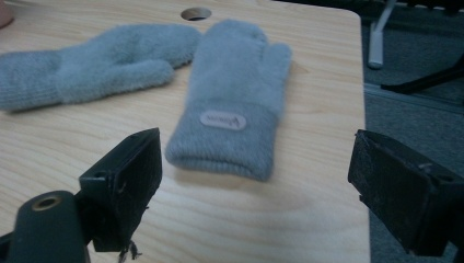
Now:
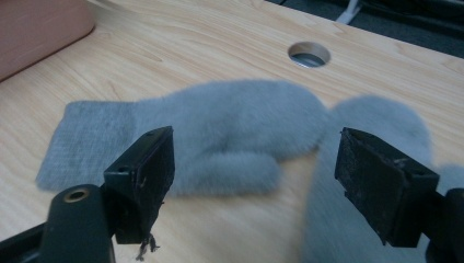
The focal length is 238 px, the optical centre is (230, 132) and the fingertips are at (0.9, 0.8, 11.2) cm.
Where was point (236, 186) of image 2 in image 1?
[142, 79]
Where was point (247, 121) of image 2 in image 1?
[145, 44]
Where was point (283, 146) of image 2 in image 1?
[172, 54]
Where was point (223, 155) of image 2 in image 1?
[130, 64]
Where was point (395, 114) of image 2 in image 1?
[242, 25]
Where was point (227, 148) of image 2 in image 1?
[132, 61]
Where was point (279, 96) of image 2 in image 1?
[167, 29]
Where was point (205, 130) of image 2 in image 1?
[114, 50]
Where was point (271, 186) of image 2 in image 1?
[168, 78]
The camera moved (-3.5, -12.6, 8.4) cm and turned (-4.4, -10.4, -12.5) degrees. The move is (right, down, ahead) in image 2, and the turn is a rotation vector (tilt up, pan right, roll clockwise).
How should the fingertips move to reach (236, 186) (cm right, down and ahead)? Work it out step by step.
Match in image 1: (142, 79)
Lens distortion: small
With the camera's turn undone = (142, 79) rotated by (4.4, 10.4, 12.5) degrees = (202, 49)
Shift in y = 49 - 186 = -137 px
Pixels from centre = 49 - 132 = -83 px
Depth = (focal length * move down - pixels from centre * move ahead) / shift = (238 * (-12.6) - (-83) * 8.4) / (-137) = (-2998.8 - (-697.2)) / (-137) = -2301.6 / (-137) = 16.8 cm
Right of the camera = (x - centre x) * depth / focal length = (236 - 230) * 16.8 / 238 = 0.4 cm
Down from the camera = (y - centre y) * depth / focal length = (186 - 132) * 16.8 / 238 = 3.8 cm
Offset = (right, down, depth) - fingertips = (0.4, 3.8, 16.8) - (0.9, 0.8, 11.2) = (-0.5, 3.0, 5.6) cm
Between the fingers? no
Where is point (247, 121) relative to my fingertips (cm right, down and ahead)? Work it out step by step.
Match in image 1: (145, 44)
Lens distortion: small
With the camera's turn undone = (145, 44) rotated by (4.4, 10.4, 12.5) degrees = (211, 15)
Shift in y = 15 - 121 = -106 px
Pixels from centre = 15 - 132 = -117 px
Depth = (focal length * move down - pixels from centre * move ahead) / shift = (238 * (-12.6) - (-117) * 8.4) / (-106) = (-2998.8 - (-982.8)) / (-106) = -2016 / (-106) = 19.0 cm
Right of the camera = (x - centre x) * depth / focal length = (247 - 230) * 19.0 / 238 = 1.4 cm
Down from the camera = (y - centre y) * depth / focal length = (121 - 132) * 19.0 / 238 = -0.9 cm
Offset = (right, down, depth) - fingertips = (1.4, -0.9, 19.0) - (0.9, 0.8, 11.2) = (0.5, -1.7, 7.8) cm
Between the fingers? no
